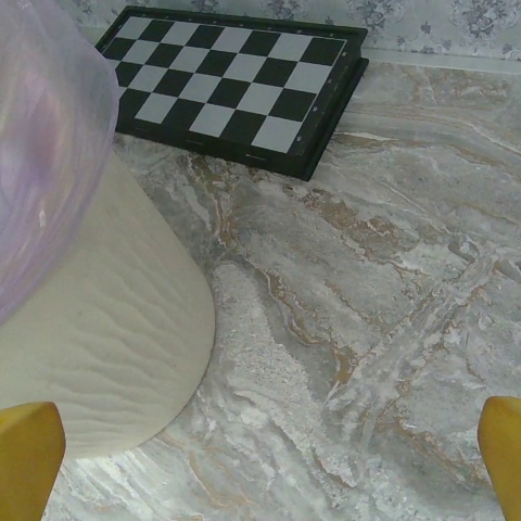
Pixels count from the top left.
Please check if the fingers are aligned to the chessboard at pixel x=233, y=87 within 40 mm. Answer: no
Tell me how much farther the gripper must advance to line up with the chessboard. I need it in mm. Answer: 441 mm
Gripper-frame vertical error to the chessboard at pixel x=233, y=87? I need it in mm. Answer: 46 mm up
